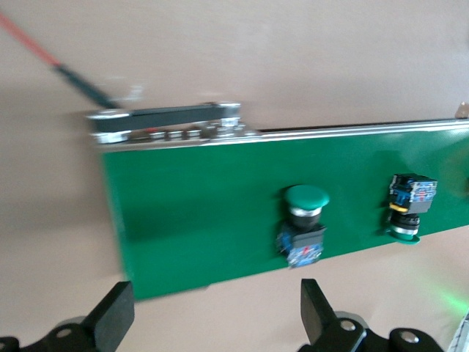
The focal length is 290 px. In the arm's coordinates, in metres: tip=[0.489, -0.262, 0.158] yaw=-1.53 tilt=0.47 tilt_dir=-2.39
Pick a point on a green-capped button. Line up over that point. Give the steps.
Green-capped button: pixel (306, 197)
Going straight down, the gripper lands at: (188, 205)
Error right in the image ≈ 0.111 m
Error up in the image ≈ -0.008 m (as if seen from straight overhead; perspective puts the point's pixel above the landing spot)
Image right, in the arm's axes = (cos(yaw), sin(yaw)) = (cos(-1.53), sin(-1.53)) = (0.041, -0.999)
Image up, in the arm's axes = (-sin(yaw), cos(yaw)) = (0.999, 0.041)
Move = error right × image right + error up × image up = 0.111 × (0.041, -0.999) + (-0.008) × (0.999, 0.041) = (-0.003, -0.111) m
Goal = tip + move = (0.489, -0.262) + (-0.003, -0.111) = (0.486, -0.373) m
Length of the move = √((-0.003)² + (-0.111)²) = 0.111 m
Lined up already (within 0.02 m)? 0.111 ≥ 0.02, so no
